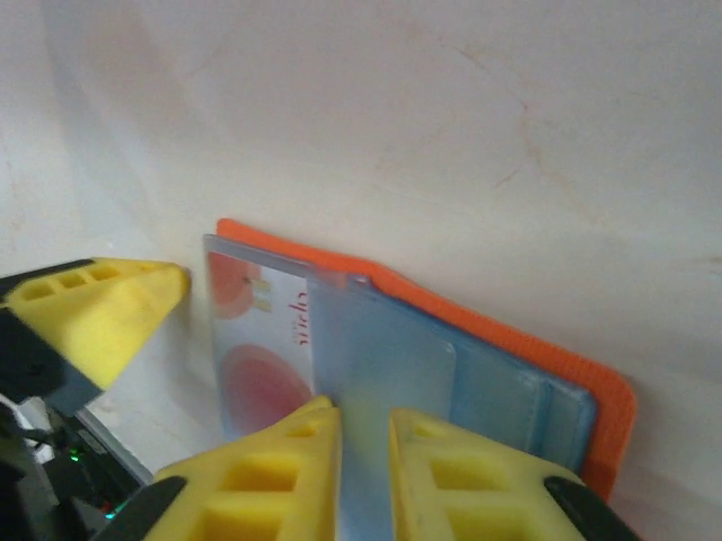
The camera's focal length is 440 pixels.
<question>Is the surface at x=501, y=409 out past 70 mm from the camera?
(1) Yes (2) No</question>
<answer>(1)</answer>
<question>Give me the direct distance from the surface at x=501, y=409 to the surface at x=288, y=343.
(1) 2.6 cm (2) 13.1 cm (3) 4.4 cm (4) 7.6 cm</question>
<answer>(4)</answer>
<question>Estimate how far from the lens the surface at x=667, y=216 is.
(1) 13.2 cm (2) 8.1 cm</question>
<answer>(2)</answer>
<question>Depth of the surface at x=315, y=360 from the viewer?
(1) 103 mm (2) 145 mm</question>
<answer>(2)</answer>
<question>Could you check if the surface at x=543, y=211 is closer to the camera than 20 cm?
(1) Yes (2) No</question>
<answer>(1)</answer>
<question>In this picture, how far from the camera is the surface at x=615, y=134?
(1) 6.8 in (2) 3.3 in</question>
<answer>(2)</answer>
